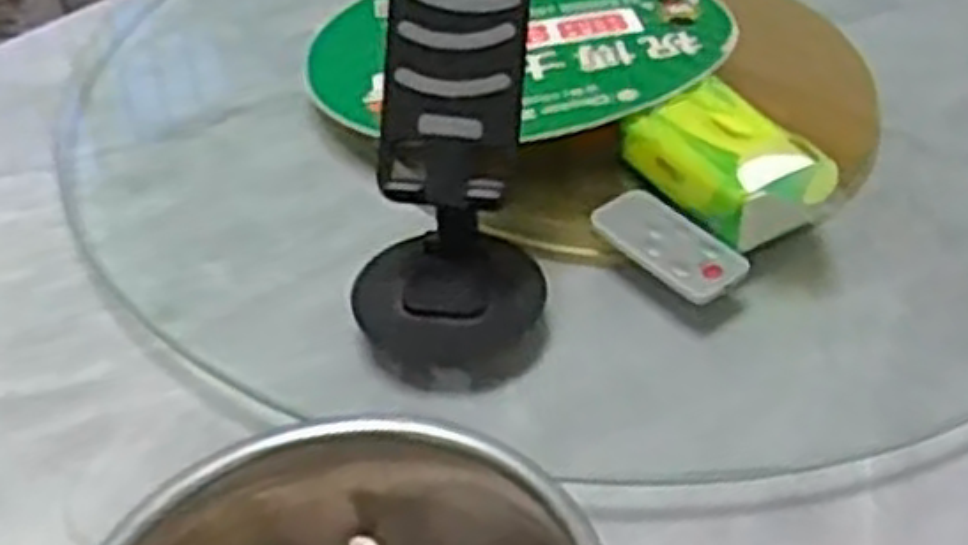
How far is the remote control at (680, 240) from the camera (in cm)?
64.5
